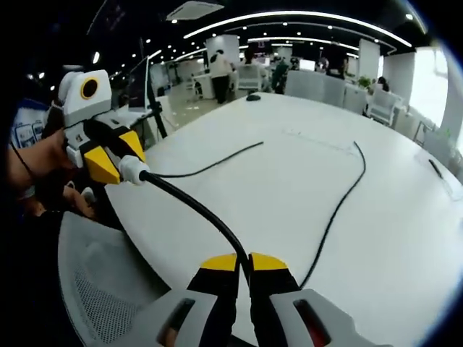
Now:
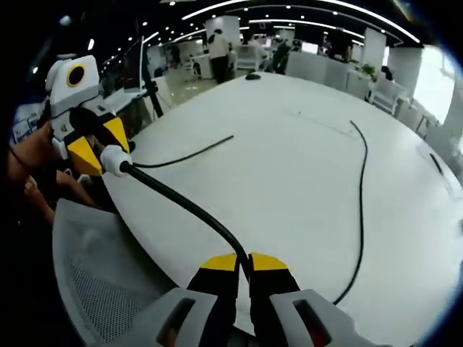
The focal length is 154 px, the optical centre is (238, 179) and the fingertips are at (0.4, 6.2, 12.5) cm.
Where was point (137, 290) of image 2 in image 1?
[141, 303]
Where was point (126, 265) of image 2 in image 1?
[131, 281]
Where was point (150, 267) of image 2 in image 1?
[155, 282]
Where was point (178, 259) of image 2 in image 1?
[182, 271]
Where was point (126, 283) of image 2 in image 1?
[131, 296]
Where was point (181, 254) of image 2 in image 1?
[184, 265]
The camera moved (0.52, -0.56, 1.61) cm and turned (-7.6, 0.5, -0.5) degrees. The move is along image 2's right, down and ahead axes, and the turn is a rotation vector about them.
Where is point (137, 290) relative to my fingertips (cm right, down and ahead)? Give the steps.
Match in image 1: (141, 303)
Lens distortion: too large to triangulate
Depth ≈ 15.9 cm
Right of the camera ≈ -16.6 cm
Down from the camera ≈ 18.3 cm
Offset = (right, down, depth) − fingertips = (-16.6, 18.3, 15.9) − (0.4, 6.2, 12.5) = (-17.0, 12.1, 3.4) cm
Between the fingers? no
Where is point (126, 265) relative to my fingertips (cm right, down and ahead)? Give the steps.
Match in image 1: (131, 281)
Lens distortion: too large to triangulate
Depth ≈ 19.1 cm
Right of the camera ≈ -20.5 cm
Down from the camera ≈ 15.8 cm
Offset = (right, down, depth) − fingertips = (-20.5, 15.8, 19.1) − (0.4, 6.2, 12.5) = (-20.9, 9.6, 6.6) cm
Between the fingers? no
